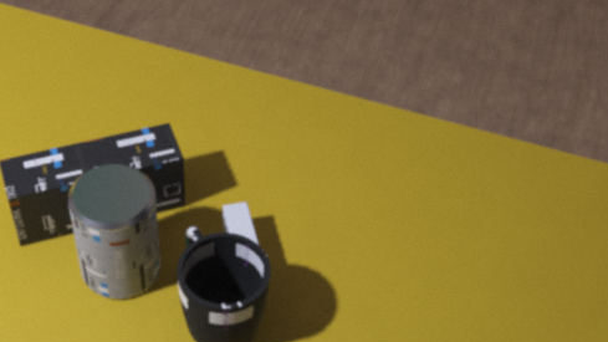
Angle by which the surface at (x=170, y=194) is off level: 90 degrees
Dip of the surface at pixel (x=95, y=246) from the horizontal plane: 90 degrees
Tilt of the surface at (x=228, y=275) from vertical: 6 degrees
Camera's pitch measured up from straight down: 42 degrees
